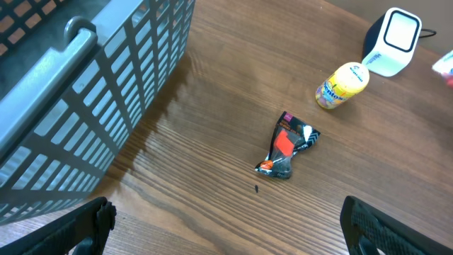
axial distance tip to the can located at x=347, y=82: 0.33 metres
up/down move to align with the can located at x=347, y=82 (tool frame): down by 0.03 metres
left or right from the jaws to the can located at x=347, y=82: right
